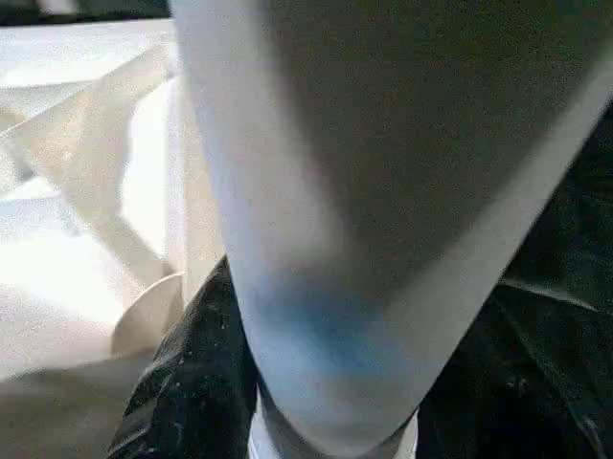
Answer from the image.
Depth to the surface at (564, 254), please. In cm, please. Digits only. 25.7
Find the distance between the surface at (548, 241) and the surface at (581, 359). In cm, please. Digits only. 9.1
Is the camera more than 50 cm away from the surface at (593, 318)? (Y/N) N
